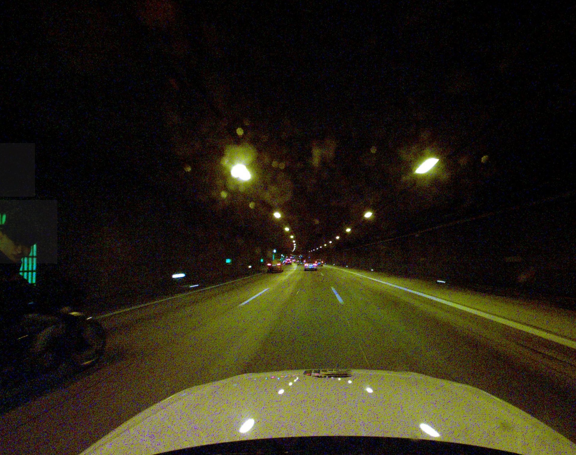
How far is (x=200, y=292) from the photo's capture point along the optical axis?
46.9 ft

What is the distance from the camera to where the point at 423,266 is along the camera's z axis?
2123cm

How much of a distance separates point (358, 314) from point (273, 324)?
243cm

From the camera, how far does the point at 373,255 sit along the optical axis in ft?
126

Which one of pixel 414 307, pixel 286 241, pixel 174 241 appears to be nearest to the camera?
pixel 414 307

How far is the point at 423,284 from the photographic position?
15306 millimetres

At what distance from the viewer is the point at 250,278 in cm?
2437

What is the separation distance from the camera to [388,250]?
1238 inches

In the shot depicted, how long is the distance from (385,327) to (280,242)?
58.6m

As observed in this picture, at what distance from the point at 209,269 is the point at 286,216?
732 centimetres

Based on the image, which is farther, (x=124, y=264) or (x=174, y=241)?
(x=174, y=241)

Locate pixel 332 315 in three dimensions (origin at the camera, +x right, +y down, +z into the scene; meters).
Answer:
(1.19, 2.32, 7.62)

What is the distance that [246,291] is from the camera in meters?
14.3

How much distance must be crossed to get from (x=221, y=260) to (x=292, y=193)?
11.5 m

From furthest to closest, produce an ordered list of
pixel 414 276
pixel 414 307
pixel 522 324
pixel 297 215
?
pixel 297 215
pixel 414 276
pixel 414 307
pixel 522 324

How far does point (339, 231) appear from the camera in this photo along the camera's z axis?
36073mm

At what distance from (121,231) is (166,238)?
11.7ft

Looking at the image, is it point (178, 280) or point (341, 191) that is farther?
point (178, 280)

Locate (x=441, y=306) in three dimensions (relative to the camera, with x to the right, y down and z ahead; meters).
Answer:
(4.72, 2.38, 8.32)

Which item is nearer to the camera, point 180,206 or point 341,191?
point 341,191

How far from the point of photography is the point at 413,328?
18.9 feet

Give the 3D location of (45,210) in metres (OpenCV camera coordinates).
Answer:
(-6.86, -0.42, 9.38)

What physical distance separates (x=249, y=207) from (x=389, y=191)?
10.1 meters
